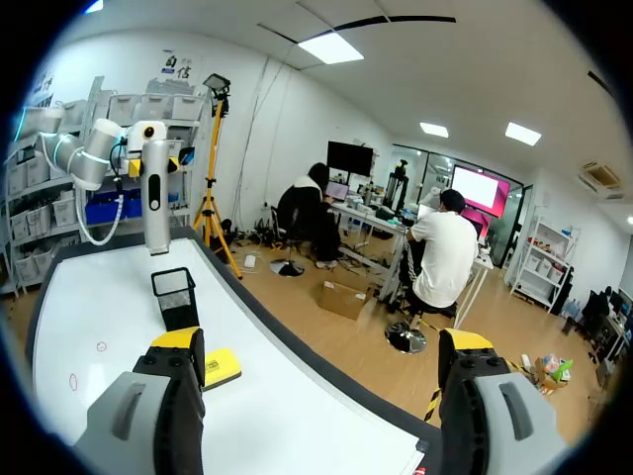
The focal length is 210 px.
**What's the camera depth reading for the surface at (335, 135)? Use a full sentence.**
The distance between the lens and the surface at (335, 135) is 3.65 m.

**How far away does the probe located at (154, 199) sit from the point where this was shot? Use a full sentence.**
The probe located at (154, 199) has a depth from the camera of 0.24 m.

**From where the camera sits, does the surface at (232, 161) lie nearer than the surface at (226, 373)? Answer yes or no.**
no

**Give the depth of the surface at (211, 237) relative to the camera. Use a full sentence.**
The range from the camera to the surface at (211, 237) is 2.03 m.

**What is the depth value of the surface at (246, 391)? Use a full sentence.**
The depth of the surface at (246, 391) is 0.24 m.

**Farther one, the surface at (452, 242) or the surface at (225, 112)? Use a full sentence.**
Between the surface at (452, 242) and the surface at (225, 112), the more distant from the lens is the surface at (225, 112).

